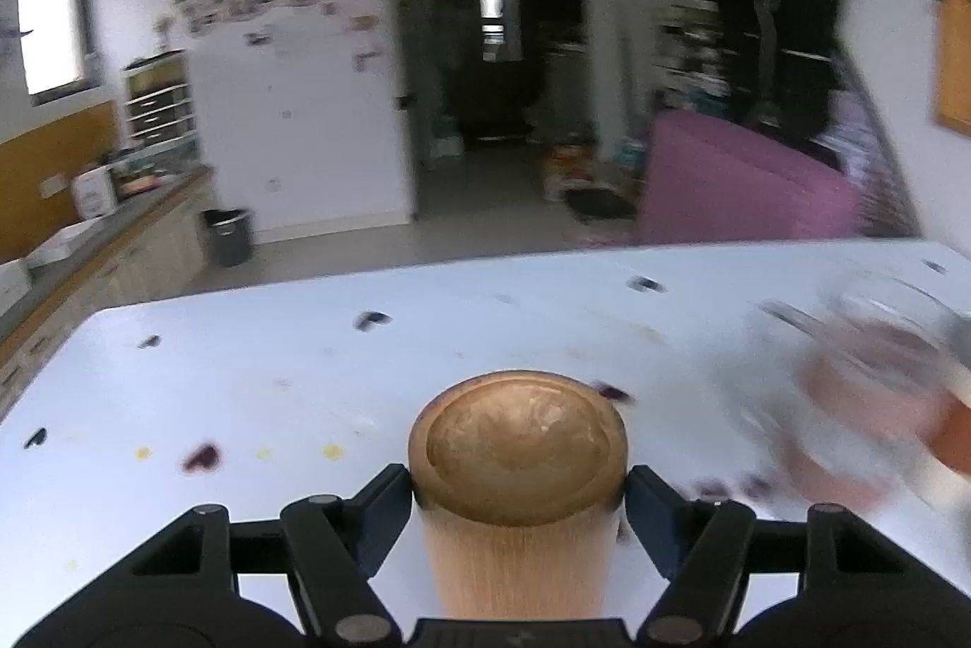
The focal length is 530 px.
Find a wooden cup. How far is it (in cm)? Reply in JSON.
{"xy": [518, 460], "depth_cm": 14.0}
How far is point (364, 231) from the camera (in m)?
2.684
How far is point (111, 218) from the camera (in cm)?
174.6
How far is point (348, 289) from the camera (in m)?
0.512
